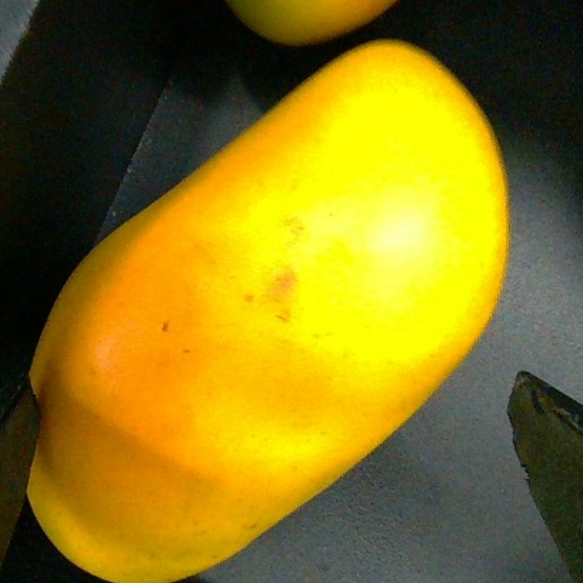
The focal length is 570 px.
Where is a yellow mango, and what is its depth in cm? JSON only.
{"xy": [249, 335], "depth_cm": 8.3}
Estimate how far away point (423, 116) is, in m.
0.09
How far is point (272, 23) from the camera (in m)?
0.12
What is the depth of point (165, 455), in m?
0.09
